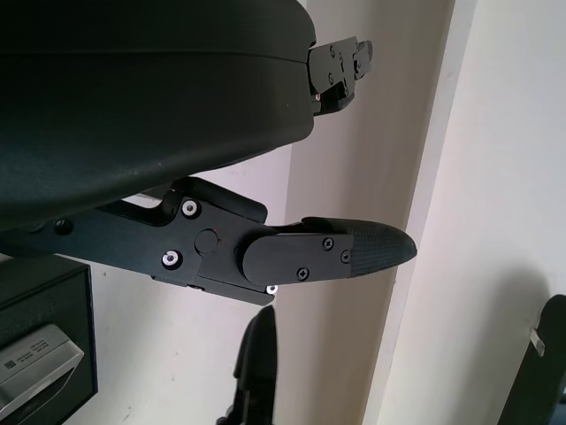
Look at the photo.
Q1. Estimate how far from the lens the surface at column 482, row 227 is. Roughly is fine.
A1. It's roughly 40 centimeters from the lens.

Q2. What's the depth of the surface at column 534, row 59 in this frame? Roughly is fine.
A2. Close to 35 centimeters.

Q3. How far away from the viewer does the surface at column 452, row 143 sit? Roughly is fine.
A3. I'd say 37 centimeters.

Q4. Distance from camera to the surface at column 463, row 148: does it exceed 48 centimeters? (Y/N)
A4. N

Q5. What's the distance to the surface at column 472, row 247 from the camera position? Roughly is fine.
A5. 41 centimeters, roughly.

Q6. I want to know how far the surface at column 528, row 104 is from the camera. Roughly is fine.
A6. That's 36 centimeters.

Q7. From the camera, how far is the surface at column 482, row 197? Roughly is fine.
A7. The camera is 39 centimeters from the surface at column 482, row 197.

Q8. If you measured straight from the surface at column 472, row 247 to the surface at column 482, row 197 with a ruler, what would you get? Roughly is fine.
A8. It's about 6 centimeters.

